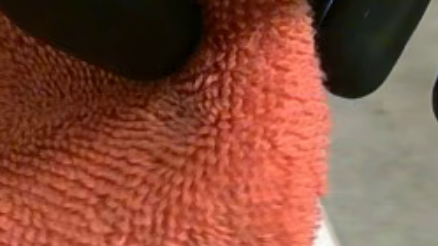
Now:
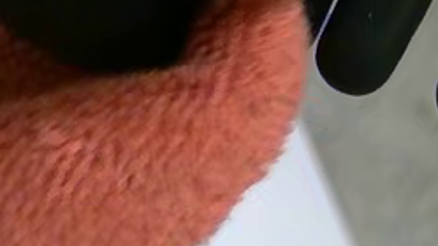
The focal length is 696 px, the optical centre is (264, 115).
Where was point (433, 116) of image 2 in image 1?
[388, 115]
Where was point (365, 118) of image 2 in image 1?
[334, 117]
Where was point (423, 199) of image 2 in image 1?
[382, 182]
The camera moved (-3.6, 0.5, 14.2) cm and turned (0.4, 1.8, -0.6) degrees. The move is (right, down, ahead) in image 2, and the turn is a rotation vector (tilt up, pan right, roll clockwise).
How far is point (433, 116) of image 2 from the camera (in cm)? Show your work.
Match in image 1: (388, 115)
Lens distortion: small
Corrected for the turn = (388, 115) rotated by (-0.4, -1.8, 0.6) degrees = (366, 121)
Disparity in x = 366 - 433 = -67 px
Pixels from centre = 366 - 264 = 102 px
Depth = (focal length * move right - pixels from centre * move ahead) / disparity = (696 * (-3.6) - 102 * 14.2) / (-67) = (-2505.6 - 1448.4) / (-67) = -3954 / (-67) = 59.0 cm
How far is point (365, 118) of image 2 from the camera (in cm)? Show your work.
Match in image 1: (334, 117)
Lens distortion: small
Corrected for the turn = (334, 117) rotated by (-0.4, -1.8, 0.6) degrees = (312, 122)
Disparity in x = 312 - 365 = -53 px
Pixels from centre = 312 - 264 = 48 px
Depth = (focal length * move right - pixels from centre * move ahead) / disparity = (696 * (-3.6) - 48 * 14.2) / (-53) = (-2505.6 - 681.6) / (-53) = -3187.2 / (-53) = 60.1 cm
